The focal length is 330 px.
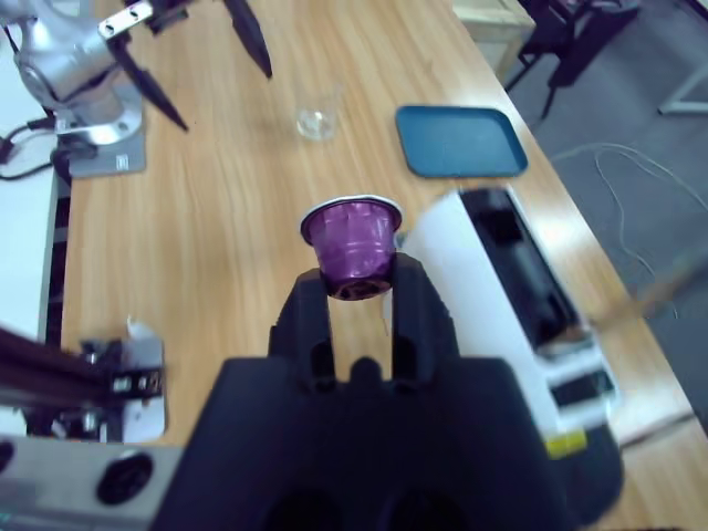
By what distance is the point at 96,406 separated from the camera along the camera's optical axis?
316 mm

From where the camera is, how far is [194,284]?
42.6 centimetres

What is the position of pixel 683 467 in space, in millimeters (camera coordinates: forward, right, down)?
(432, 441, 257)

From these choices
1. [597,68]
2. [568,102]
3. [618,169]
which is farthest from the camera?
[597,68]

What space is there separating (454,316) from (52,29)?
1.732 feet

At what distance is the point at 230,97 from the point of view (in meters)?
0.57

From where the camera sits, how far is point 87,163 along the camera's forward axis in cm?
46.8

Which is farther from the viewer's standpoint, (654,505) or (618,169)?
(618,169)

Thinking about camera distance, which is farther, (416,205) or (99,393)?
(416,205)

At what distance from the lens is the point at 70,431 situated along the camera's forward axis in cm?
31.0

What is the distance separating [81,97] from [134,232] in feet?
0.59

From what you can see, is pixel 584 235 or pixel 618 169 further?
pixel 618 169

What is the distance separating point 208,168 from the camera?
50.3cm

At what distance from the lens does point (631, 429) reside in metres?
0.45

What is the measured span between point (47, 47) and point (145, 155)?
6.63 inches

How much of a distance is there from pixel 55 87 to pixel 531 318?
561mm

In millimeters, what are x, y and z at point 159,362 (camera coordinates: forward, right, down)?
(372, -231, 92)

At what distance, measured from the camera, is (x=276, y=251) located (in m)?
0.46

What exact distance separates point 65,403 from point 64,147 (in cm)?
39.5

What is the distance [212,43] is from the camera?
0.62 metres

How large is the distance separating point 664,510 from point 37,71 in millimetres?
929

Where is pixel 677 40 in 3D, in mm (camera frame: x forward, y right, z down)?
(2795, 2853, -2188)

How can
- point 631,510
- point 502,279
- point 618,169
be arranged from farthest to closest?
point 618,169
point 631,510
point 502,279
